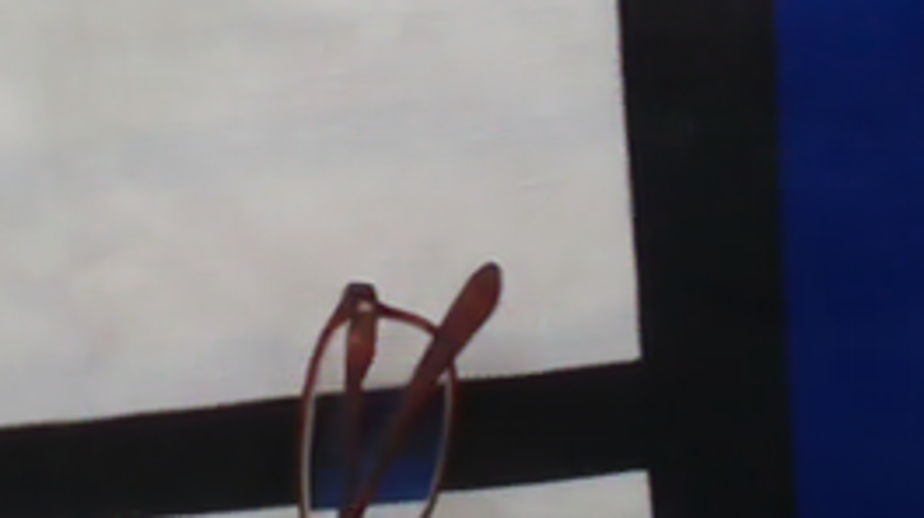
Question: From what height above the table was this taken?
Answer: around 10.8 in

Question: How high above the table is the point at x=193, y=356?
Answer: around 0.0 in

